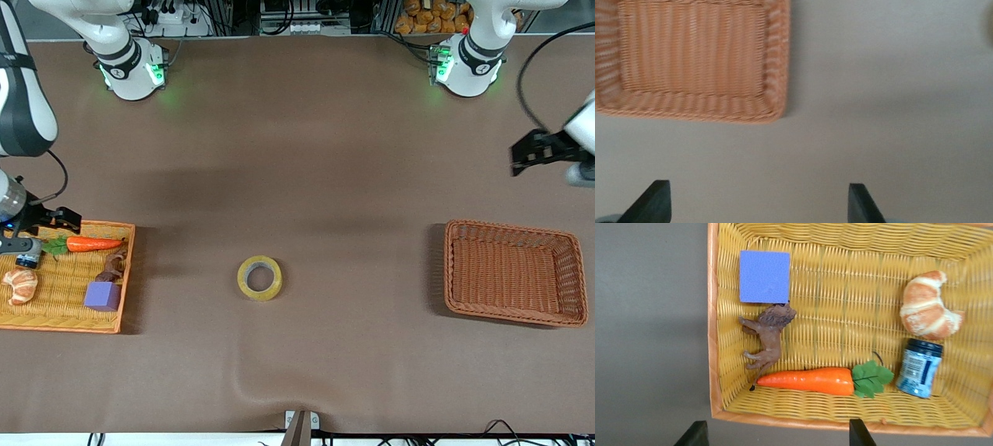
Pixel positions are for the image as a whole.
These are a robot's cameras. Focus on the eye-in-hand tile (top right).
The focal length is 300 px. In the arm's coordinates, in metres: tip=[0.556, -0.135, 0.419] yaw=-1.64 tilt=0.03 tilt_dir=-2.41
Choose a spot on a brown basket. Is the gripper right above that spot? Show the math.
Brown basket: at (781, 50)
Where the gripper would land: (768, 95)
Gap right in the picture: about 0.023 m
Gap up in the picture: about 0.082 m
Picture right, in the arm's axes = (cos(yaw), sin(yaw)) = (cos(-1.64), sin(-1.64)) = (-0.069, -0.998)
Picture up, in the arm's axes = (-sin(yaw), cos(yaw)) = (0.998, -0.069)
Move = gap right * picture right + gap up * picture up = 0.023 * (-0.069, -0.998) + 0.082 * (0.998, -0.069) = (0.080, -0.029) m
Target = tip + move = (0.556, -0.135) + (0.080, -0.029) = (0.636, -0.164) m
Length of the move = sqrt(0.080^2 + (-0.029)^2) = 0.085 m
Lined up (within 0.02 m)? 0.085 >= 0.02, so no
